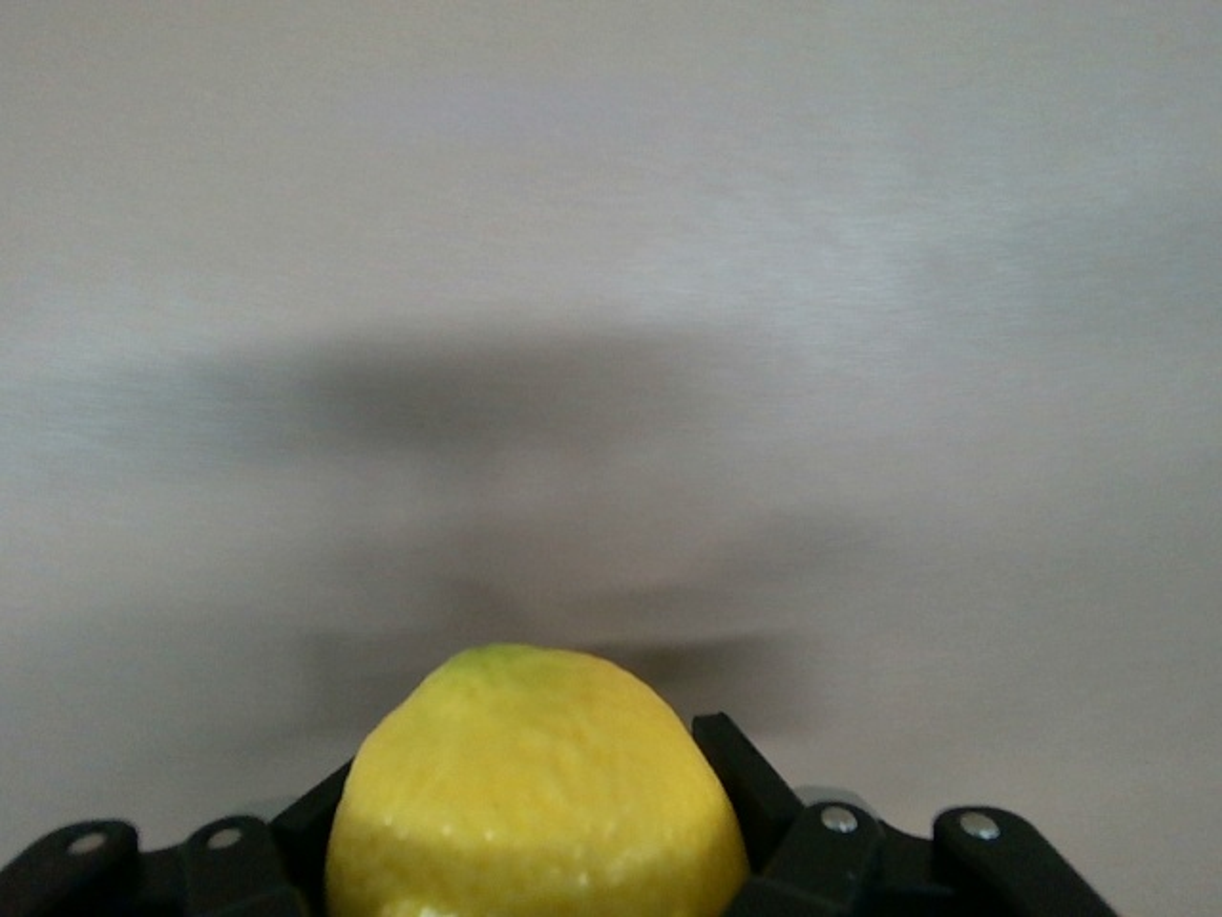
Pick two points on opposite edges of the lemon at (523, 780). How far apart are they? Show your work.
Physical span ≈ 5.7 cm
Opposite edges: (348, 780), (716, 780)
Apparent span = 716 − 348 = 368 px
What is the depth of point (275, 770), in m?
0.199
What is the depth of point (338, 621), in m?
0.191
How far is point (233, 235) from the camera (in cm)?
17.6
